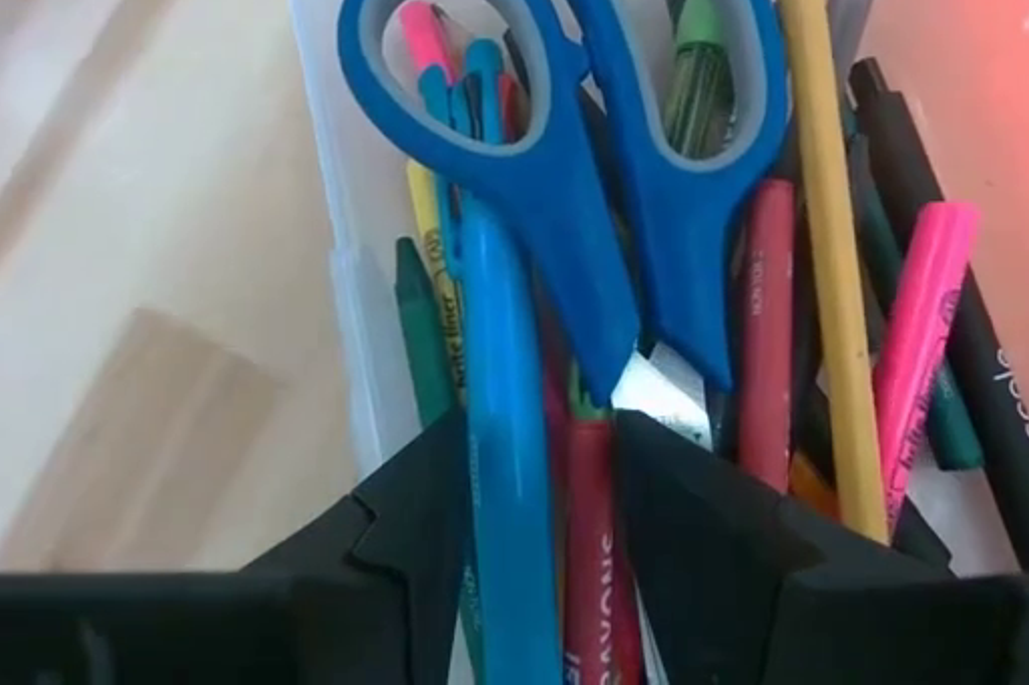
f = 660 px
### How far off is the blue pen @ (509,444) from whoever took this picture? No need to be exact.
10 cm

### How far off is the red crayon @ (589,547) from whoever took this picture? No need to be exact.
10 cm

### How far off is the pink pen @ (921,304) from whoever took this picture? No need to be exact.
12 cm

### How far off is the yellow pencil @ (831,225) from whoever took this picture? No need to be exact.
11 cm

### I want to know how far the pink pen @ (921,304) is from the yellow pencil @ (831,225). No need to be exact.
2 cm

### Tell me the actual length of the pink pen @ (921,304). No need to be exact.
5 cm

